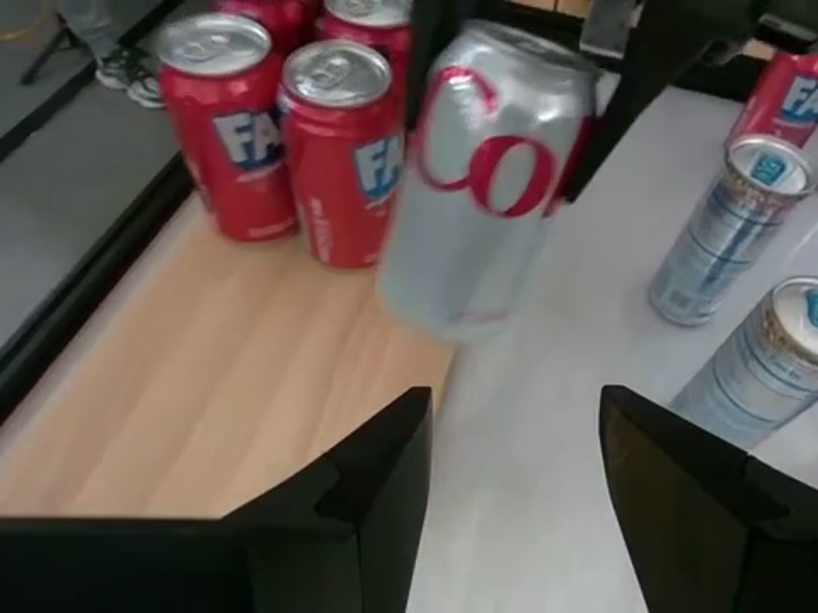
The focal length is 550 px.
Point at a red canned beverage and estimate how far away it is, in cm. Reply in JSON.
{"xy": [341, 120], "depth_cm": 26.2}
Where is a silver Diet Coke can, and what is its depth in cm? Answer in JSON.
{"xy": [508, 101], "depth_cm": 17.8}
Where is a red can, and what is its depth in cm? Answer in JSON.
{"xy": [220, 60], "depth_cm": 26.5}
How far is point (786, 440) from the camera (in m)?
0.36
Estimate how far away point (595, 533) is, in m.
0.32
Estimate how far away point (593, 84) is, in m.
0.18
